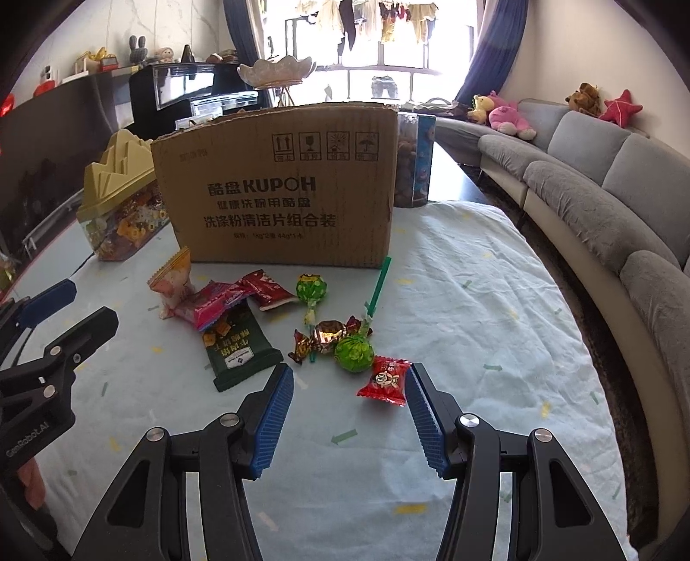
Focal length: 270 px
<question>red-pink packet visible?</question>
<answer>yes</answer>
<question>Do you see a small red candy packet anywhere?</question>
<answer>yes</answer>
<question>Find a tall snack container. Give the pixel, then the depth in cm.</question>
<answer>[412, 160], 31 cm</answer>
